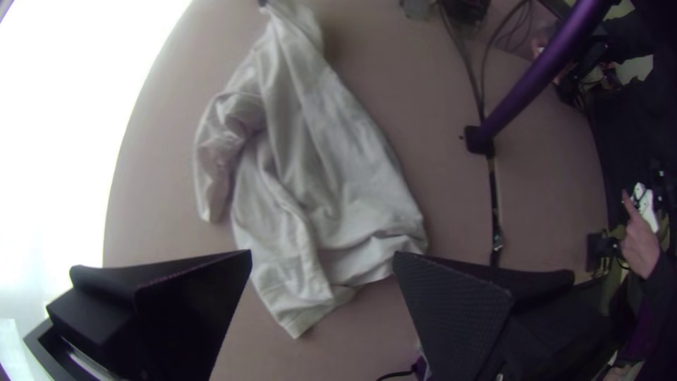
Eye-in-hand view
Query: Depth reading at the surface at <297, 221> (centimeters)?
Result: 31.0cm
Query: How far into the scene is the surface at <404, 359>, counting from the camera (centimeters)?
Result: 27.1cm
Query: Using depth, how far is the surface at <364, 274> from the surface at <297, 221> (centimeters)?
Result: 10.9cm
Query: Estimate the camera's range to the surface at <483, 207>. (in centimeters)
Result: 30.4cm
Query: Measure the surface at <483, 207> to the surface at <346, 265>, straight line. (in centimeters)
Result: 22.1cm
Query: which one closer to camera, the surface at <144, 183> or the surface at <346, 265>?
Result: the surface at <346, 265>
